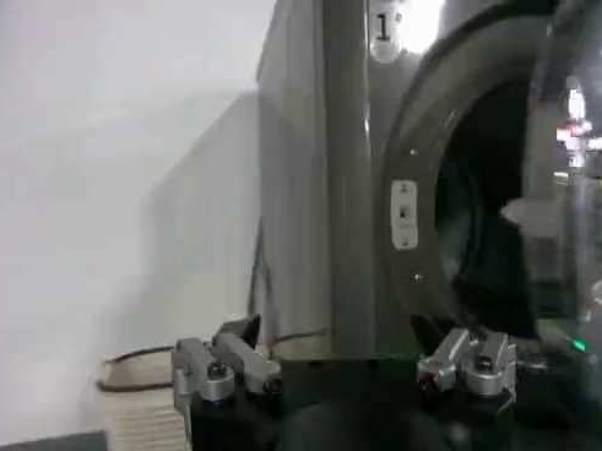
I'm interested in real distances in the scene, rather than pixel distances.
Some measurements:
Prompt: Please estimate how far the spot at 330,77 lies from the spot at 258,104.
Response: It's about 71.0 centimetres.

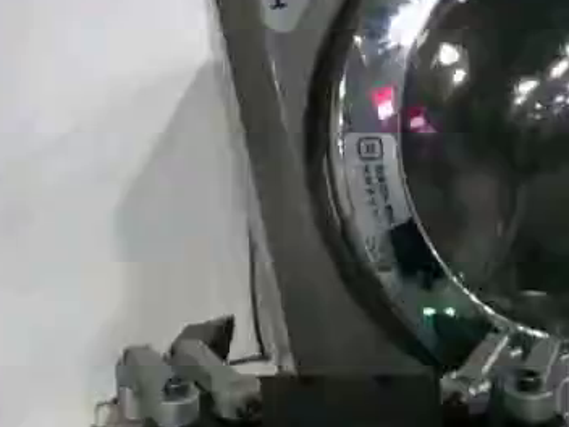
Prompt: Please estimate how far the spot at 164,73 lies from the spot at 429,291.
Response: It's about 94.3 centimetres.

